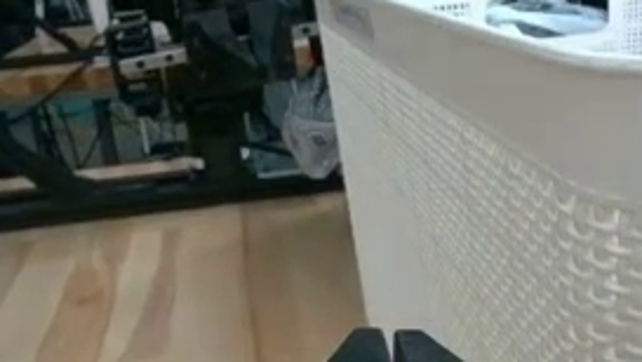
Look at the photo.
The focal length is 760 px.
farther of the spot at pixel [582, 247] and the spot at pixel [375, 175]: the spot at pixel [375, 175]
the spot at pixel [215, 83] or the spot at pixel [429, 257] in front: the spot at pixel [429, 257]
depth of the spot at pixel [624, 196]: 12.2 cm
